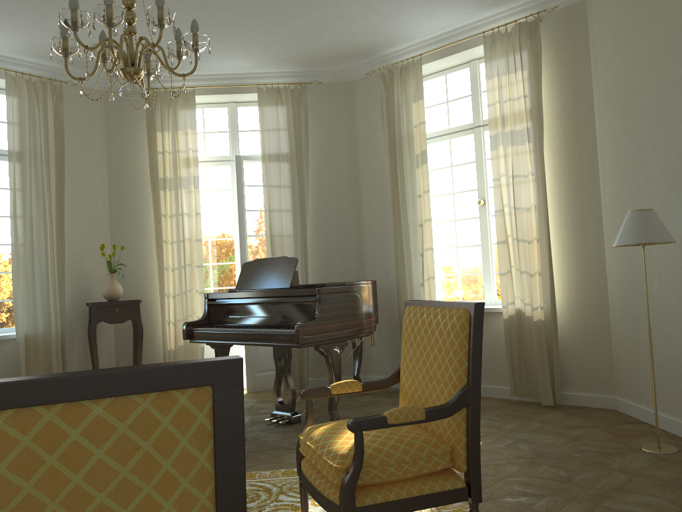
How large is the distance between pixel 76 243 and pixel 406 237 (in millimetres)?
3529

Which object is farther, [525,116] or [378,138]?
[378,138]

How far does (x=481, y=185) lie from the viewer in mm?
6058

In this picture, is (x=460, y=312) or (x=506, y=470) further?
(x=506, y=470)

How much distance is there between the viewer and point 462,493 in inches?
89.7

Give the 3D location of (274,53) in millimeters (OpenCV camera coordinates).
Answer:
(-696, -2110, 6146)

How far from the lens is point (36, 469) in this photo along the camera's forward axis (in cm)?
90

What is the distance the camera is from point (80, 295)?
20.8 ft

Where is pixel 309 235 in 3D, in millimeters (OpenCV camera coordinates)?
(-362, -240, 6752)

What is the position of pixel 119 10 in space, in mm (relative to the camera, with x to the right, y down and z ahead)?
(-938, -1040, 2502)

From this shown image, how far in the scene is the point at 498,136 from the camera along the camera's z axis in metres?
5.49

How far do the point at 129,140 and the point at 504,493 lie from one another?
214 inches

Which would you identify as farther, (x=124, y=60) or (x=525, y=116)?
(x=525, y=116)

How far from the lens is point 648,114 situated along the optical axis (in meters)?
4.26

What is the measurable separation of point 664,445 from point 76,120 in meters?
6.24

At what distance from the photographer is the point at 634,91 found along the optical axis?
442cm

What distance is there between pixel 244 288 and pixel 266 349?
176cm

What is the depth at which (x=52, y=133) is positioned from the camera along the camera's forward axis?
606 centimetres

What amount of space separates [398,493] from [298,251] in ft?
14.8

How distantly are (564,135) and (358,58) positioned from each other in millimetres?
2417

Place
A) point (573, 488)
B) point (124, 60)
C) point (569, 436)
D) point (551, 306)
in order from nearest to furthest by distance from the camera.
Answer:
1. point (124, 60)
2. point (573, 488)
3. point (569, 436)
4. point (551, 306)

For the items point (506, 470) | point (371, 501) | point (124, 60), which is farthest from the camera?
point (506, 470)

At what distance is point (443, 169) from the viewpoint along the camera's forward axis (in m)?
6.39
